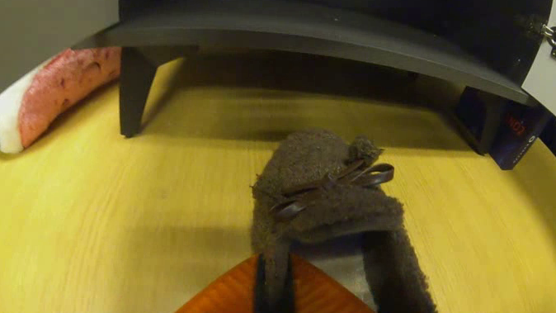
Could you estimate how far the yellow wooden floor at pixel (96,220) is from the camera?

16.5 cm

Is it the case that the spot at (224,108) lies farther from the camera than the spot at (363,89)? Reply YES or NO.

NO

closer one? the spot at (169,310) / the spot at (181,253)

the spot at (169,310)

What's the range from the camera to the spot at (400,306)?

11.7 cm

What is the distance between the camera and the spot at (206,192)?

20.3 cm

